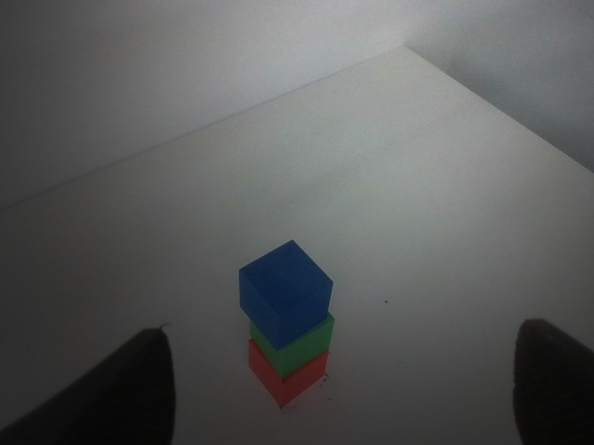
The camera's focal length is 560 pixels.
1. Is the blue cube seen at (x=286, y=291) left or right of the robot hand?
Left.
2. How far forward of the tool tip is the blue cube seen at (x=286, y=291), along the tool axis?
26 cm.
